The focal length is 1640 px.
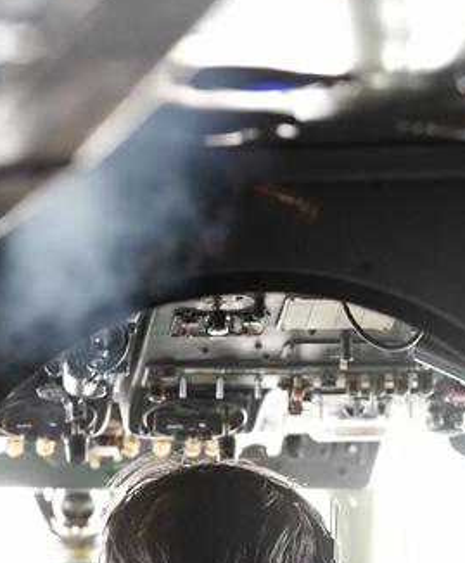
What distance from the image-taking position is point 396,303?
2.18 metres

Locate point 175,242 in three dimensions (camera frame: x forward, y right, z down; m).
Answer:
(2.18, -0.08, -0.05)

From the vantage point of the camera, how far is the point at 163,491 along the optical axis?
8.56ft

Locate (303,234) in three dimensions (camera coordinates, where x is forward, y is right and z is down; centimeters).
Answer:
(218, 9, -6)

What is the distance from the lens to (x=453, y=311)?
215 centimetres

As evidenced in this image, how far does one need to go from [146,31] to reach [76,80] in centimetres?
8

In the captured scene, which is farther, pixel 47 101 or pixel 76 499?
pixel 76 499

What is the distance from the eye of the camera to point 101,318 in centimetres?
223

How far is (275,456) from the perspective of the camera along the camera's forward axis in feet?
17.9

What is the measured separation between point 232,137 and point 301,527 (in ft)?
2.72

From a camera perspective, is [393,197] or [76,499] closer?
[393,197]

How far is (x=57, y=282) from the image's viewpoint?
7.26 ft

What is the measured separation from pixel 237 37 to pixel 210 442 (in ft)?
10.4

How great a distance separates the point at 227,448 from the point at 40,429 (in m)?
0.80

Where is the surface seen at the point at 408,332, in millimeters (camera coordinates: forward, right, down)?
(3225, 346, 100)

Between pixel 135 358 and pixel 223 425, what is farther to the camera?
pixel 223 425

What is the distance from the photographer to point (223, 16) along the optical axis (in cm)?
153

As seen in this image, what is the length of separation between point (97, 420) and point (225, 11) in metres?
2.66

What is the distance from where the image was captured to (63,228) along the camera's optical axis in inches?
87.7

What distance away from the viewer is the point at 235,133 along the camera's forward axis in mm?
2017

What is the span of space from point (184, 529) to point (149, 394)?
58.5 inches

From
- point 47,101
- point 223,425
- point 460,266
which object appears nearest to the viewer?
point 47,101

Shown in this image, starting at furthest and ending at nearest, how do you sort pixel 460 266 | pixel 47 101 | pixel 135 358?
pixel 135 358 > pixel 460 266 > pixel 47 101
